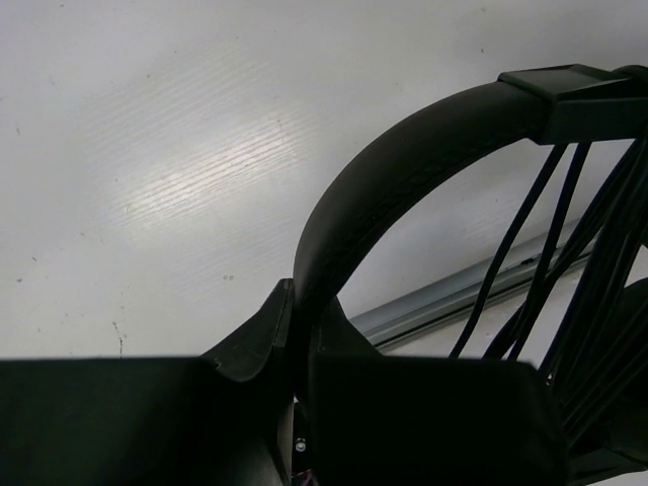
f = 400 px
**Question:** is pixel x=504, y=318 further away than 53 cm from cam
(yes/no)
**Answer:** No.

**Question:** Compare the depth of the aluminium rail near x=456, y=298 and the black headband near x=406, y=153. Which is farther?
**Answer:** The aluminium rail.

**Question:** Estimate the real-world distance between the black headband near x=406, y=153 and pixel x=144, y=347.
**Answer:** 36.2 cm.

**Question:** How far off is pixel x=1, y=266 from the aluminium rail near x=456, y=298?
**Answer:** 41.4 cm.

